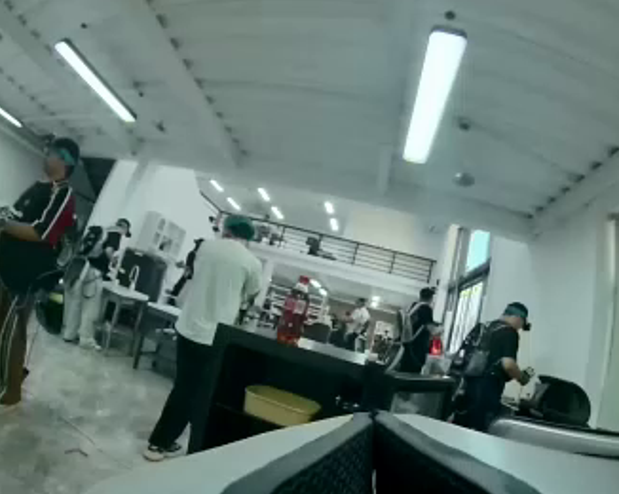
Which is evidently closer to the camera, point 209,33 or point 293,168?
point 209,33

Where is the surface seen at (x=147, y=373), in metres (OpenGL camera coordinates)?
(-1.913, -1.405, -2.986)

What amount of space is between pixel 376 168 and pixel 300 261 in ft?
8.902

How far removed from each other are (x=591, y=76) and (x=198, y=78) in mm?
3133

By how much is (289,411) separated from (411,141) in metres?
2.040

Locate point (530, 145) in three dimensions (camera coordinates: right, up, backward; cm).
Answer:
(182.3, 91.0, -192.9)

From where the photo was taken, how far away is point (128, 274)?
3.720m

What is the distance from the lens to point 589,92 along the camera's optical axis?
1239 millimetres

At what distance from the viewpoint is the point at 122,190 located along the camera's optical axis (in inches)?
170.60

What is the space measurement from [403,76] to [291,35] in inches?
33.42

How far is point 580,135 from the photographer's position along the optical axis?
1577mm

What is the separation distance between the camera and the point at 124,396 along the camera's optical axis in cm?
221.1

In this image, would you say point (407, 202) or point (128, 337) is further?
point (128, 337)

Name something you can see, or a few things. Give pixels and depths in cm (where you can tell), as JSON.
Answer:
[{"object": "yellow container", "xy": [280, 405], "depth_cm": 55.1}, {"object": "red bottle", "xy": [300, 308], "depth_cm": 65.7}, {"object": "black fridge", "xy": [337, 373]}]

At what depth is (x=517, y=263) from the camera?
3.051 meters

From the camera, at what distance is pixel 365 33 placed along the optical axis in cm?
162.9

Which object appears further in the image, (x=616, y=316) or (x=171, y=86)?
(x=171, y=86)

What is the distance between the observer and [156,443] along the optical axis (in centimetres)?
152.0
